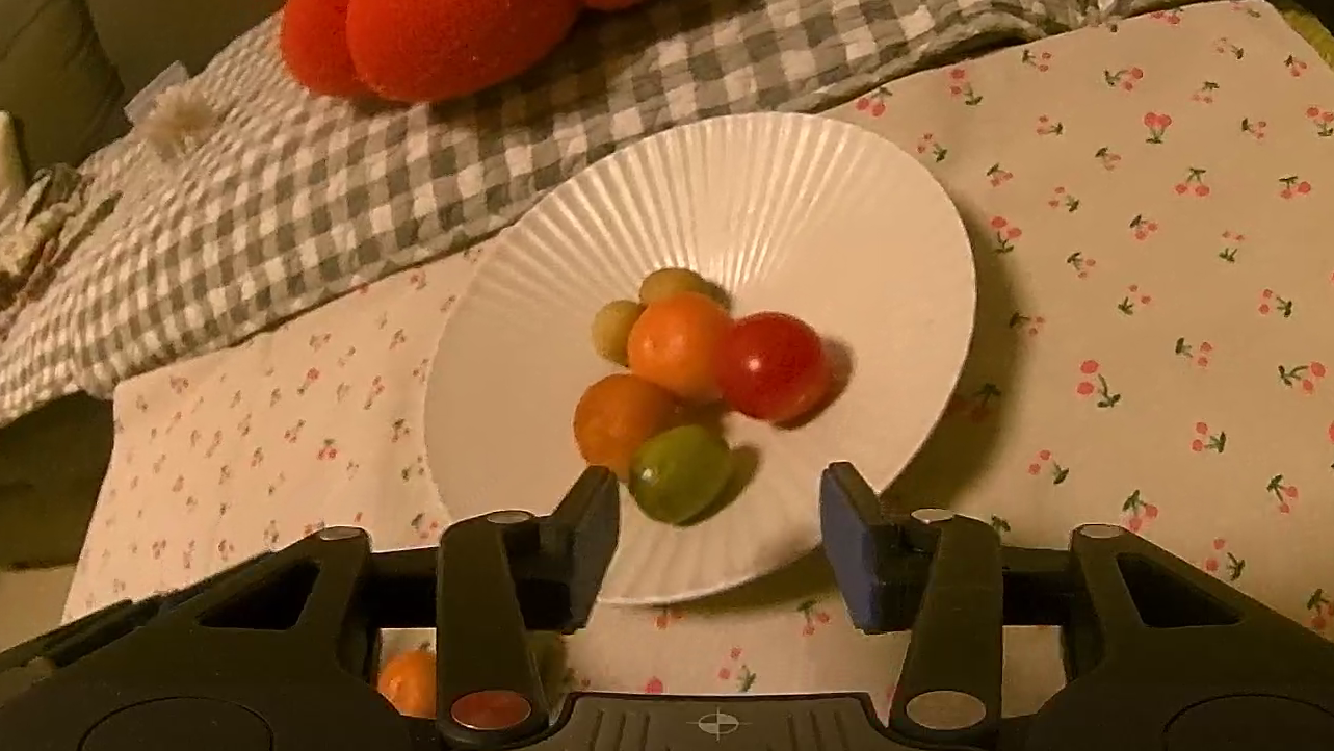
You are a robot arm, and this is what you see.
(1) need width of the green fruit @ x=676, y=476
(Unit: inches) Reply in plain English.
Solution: Around 1.3 in, I'd say.
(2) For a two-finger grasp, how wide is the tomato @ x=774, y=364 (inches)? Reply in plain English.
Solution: That'd be about 1.5 in.
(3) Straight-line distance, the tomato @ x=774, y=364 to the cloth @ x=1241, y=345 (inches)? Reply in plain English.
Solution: ~6.3 in
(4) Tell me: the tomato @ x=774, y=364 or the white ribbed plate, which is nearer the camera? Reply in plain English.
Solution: The nearer one is the tomato.
